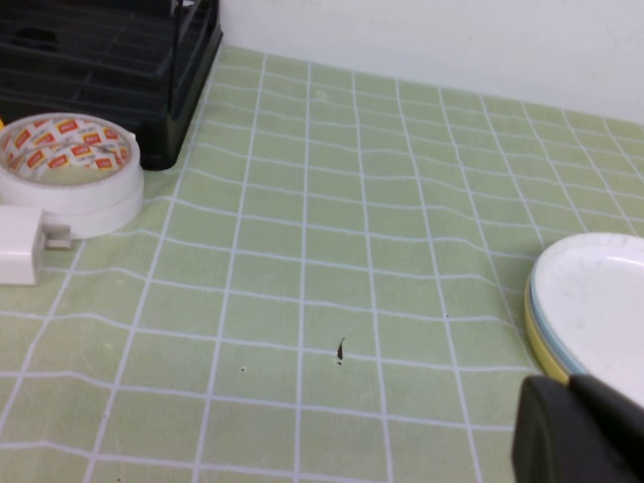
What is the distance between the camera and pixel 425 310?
0.42 meters

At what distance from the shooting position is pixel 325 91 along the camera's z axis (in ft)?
1.98

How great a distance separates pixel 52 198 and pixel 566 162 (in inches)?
18.64

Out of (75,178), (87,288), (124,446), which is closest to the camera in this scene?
(124,446)

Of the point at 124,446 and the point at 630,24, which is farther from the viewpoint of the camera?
the point at 630,24

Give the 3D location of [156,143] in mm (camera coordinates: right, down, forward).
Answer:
(-123, -73, 460)

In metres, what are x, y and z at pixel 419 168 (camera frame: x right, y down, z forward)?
(0.086, -0.064, 0.542)

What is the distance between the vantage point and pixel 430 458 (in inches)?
13.14

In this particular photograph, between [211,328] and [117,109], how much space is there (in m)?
0.20

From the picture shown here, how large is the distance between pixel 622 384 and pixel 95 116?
404 millimetres

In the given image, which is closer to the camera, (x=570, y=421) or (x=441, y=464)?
(x=570, y=421)

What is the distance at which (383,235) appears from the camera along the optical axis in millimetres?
464

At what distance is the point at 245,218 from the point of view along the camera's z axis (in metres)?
0.44

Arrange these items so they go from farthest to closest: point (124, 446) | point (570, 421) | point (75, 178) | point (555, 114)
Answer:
point (555, 114)
point (75, 178)
point (124, 446)
point (570, 421)

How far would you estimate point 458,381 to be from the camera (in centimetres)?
37.7

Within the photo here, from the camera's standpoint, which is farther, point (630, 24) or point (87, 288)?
point (630, 24)

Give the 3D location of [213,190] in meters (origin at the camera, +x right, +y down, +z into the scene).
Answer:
(-0.080, -0.037, 0.454)

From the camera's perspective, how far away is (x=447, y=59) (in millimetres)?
701

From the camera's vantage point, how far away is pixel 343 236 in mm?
452

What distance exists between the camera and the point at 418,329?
40.2 cm

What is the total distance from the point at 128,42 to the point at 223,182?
19.3 centimetres

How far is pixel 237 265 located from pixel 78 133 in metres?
0.15

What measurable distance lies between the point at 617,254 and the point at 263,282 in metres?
0.28
